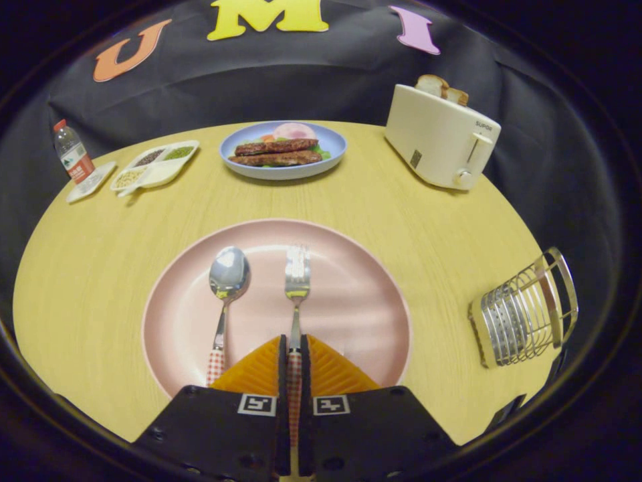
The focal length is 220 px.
Seen from the camera, of the toaster at column 439, row 136 and the spoon at column 225, row 288 the further one is the toaster.
The camera's distance to the divided snack tray at column 157, row 167 comes out to 0.263 m.
The camera sees the pink plate at column 363, row 314 at a depth of 0.162 m.
From the viewpoint of this photo, the fork at column 297, row 284 is 0.174 m away.
Out of the spot at column 181, row 345 and the spot at column 249, row 198, the one further from the camera is the spot at column 249, row 198.
For the spot at column 412, row 247 versus the spot at column 350, row 283, closer to the camera is the spot at column 350, row 283.
The spot at column 424, row 351 sits 0.146 m from the camera.
